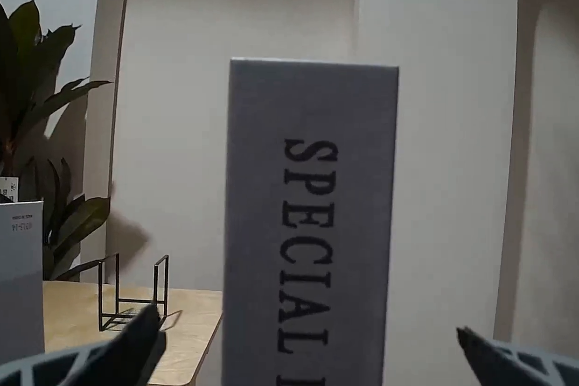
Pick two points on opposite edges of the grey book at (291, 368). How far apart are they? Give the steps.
Physical span ≈ 3.8 cm
Opposite edges: (223, 366), (381, 372)
Span in the image = sqrt((381 - 223)^2 + (372 - 366)^2) = 158 px
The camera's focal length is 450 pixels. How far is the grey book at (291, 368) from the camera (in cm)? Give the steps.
Depth = focal length * physical span / span in the image = 450 * 3.8 / 158 = 10.8 cm
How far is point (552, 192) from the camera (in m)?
1.564
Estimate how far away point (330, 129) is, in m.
0.103
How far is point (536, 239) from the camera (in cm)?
157.0
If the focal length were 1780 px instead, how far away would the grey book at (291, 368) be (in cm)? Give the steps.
Depth = focal length * physical span / span in the image = 1780 * 3.8 / 158 = 42.8 cm
